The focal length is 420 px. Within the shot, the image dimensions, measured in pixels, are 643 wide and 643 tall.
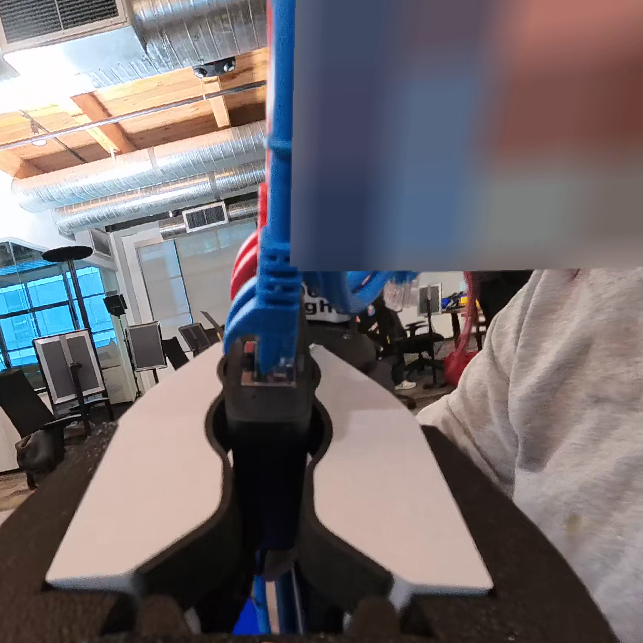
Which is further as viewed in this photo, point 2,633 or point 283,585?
point 283,585

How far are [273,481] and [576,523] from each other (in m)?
0.20

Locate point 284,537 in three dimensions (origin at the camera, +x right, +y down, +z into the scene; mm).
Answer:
(-10, 54, 97)

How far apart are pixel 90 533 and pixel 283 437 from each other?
4.1 centimetres

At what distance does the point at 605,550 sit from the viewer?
197 mm

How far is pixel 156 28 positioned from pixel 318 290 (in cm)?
293.8

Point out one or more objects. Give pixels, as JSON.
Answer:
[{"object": "blue cable plug", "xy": [275, 341]}]

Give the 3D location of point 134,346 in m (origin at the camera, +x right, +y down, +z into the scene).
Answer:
(-1.292, 0.183, 2.697)

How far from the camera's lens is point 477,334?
9.792ft

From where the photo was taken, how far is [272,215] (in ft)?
0.28

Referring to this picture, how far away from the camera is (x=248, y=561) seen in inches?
3.89

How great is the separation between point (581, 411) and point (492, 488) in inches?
8.02

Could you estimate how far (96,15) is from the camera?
222.4cm

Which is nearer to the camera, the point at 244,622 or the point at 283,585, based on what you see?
the point at 283,585

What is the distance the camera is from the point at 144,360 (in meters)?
2.70

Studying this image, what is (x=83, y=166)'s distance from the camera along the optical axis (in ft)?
14.81

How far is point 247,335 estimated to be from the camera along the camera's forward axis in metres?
0.09
